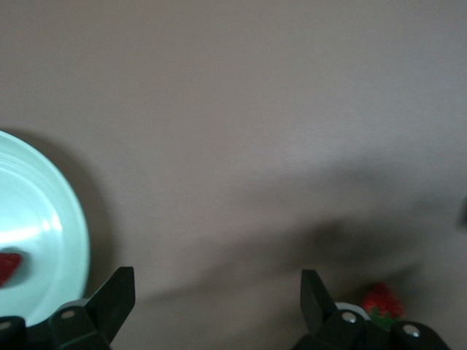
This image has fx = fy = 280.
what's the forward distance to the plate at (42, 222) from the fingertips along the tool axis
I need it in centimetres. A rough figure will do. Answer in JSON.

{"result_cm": 6}

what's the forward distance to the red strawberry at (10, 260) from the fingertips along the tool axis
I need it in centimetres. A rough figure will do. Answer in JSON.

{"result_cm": 4}

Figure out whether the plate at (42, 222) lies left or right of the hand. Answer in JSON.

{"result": "left"}

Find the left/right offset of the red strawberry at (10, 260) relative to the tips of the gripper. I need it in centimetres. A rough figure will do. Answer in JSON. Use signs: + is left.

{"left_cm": 16}

